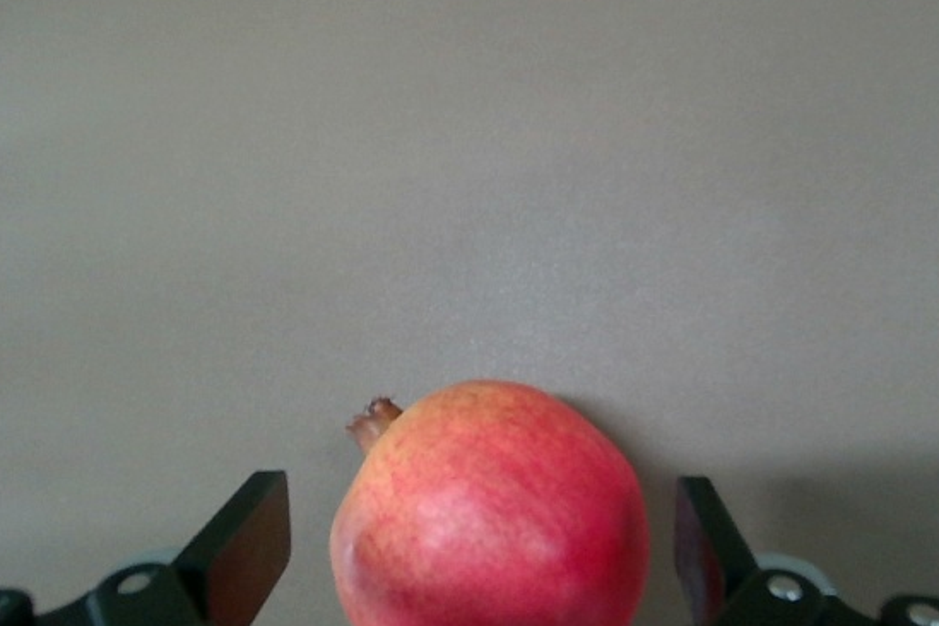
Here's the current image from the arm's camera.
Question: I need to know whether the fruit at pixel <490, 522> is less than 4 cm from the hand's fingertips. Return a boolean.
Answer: true

